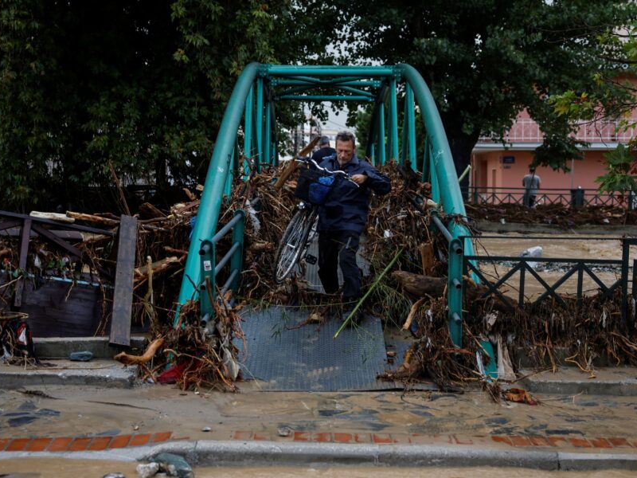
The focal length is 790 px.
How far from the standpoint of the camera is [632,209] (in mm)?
22313

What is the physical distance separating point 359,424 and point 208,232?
9.32ft

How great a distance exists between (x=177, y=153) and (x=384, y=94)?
463cm

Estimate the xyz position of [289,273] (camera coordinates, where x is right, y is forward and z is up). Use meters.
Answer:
(-0.29, 8.03, -0.35)

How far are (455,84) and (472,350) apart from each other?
16.8 meters

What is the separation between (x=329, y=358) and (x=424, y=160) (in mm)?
4592

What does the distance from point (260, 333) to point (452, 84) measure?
16.1m

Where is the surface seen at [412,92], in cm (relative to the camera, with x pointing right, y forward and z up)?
(138, 1163, 215)

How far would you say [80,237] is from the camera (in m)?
8.23

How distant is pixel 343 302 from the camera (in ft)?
25.4

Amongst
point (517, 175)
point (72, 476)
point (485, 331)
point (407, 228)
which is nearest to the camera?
point (72, 476)

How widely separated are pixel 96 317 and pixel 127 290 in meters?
0.59

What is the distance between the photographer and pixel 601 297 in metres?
7.10

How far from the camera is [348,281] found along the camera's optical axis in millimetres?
7649

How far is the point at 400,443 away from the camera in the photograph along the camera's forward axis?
5027 mm

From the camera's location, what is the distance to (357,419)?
220 inches

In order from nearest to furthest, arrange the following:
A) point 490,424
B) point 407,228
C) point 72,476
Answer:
1. point 72,476
2. point 490,424
3. point 407,228

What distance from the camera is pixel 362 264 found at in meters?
8.88

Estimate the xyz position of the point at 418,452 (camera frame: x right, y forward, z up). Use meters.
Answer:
(0.61, 4.84, -1.30)

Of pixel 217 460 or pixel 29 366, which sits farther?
pixel 29 366

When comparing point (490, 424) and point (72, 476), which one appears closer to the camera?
point (72, 476)

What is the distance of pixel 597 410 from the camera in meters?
5.98

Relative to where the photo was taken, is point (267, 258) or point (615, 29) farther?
point (615, 29)
